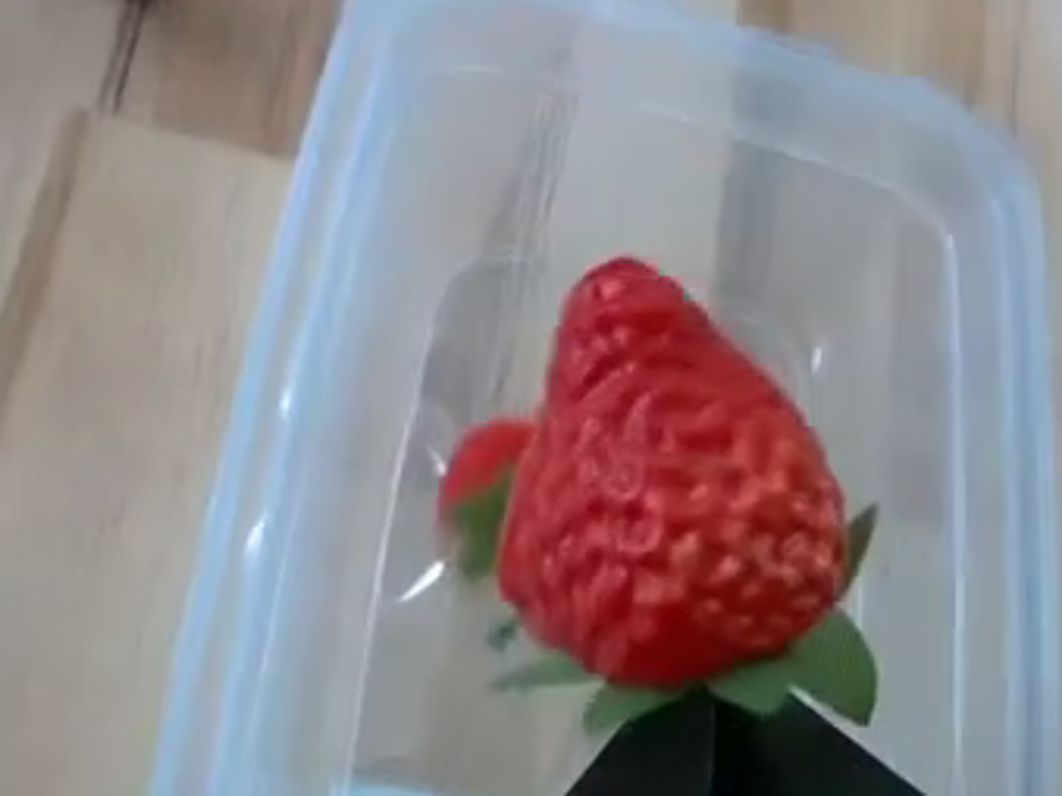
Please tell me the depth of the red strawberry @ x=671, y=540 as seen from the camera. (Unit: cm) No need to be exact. In this image, the depth of the red strawberry @ x=671, y=540 is roughly 9 cm.
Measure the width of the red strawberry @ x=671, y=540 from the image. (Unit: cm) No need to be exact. The red strawberry @ x=671, y=540 has a width of 3 cm.
